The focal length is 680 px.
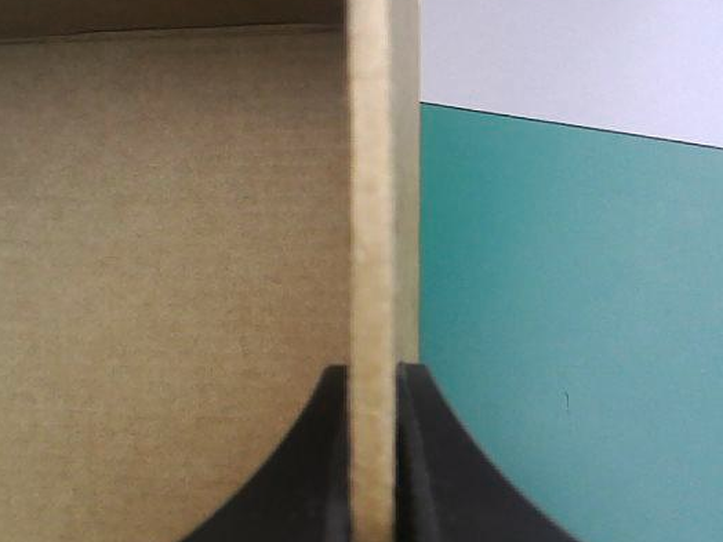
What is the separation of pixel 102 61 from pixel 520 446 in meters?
0.357

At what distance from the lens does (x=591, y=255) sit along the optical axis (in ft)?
1.604

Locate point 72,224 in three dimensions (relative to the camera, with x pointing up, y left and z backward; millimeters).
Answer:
(12, 74, -175)

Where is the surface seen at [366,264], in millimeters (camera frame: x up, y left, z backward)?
(1, -1, -81)

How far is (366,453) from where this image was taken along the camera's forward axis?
0.085 meters

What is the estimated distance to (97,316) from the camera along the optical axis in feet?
0.583

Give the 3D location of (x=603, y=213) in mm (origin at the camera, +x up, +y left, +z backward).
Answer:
(43, -179, -502)

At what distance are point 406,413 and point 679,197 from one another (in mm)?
456

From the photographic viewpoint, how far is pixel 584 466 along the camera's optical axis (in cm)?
42.6

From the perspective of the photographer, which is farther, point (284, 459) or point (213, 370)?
point (213, 370)

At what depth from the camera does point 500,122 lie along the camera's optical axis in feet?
1.875

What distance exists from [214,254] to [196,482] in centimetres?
5.9

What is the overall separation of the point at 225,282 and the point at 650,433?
1.115ft

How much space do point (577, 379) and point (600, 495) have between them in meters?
0.072

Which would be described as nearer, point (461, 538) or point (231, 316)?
point (461, 538)

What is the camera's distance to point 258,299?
175mm

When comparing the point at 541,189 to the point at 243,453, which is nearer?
the point at 243,453

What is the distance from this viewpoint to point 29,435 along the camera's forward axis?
18.1 centimetres

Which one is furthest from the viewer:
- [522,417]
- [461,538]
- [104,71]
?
[522,417]

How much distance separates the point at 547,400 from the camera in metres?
0.450

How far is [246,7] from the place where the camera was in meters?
0.156

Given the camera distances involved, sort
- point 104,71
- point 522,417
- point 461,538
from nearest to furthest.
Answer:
point 461,538 → point 104,71 → point 522,417

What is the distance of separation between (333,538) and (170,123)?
0.129 metres
